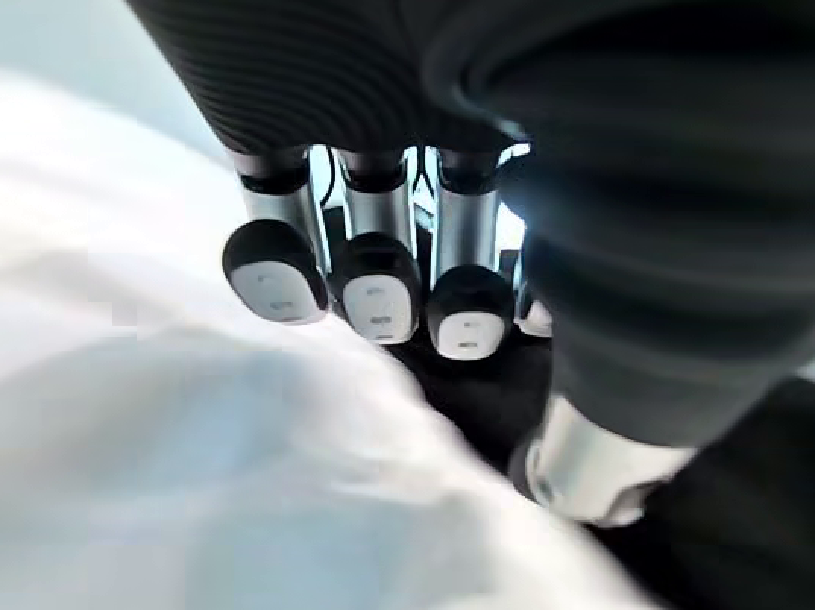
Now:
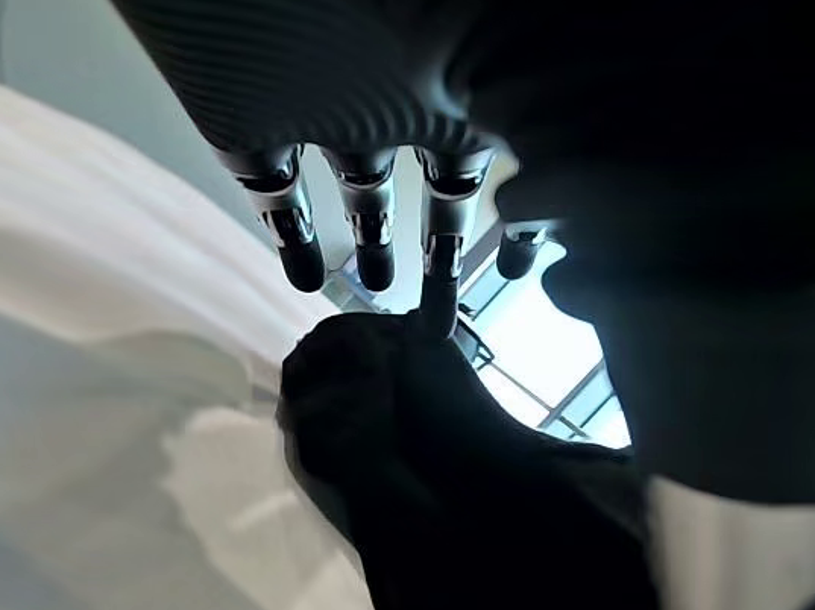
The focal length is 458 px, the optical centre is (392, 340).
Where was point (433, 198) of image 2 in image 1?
on the gripper
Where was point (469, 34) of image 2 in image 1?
on the gripper
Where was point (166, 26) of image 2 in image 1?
on the gripper
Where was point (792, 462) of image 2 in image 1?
on the gripper
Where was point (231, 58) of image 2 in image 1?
on the gripper
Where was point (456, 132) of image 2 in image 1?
on the gripper
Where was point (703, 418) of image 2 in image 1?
on the gripper
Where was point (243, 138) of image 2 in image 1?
on the gripper
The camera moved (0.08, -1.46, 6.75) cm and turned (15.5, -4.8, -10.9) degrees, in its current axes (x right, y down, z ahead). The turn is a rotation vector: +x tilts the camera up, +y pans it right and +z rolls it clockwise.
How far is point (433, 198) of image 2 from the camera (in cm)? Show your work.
Match in image 1: it moves with the camera, so can't triangulate
Depth by eye ≈ 13.4 cm
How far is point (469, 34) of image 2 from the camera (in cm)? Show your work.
Match in image 1: it moves with the camera, so can't triangulate
Depth by eye ≈ 5.0 cm
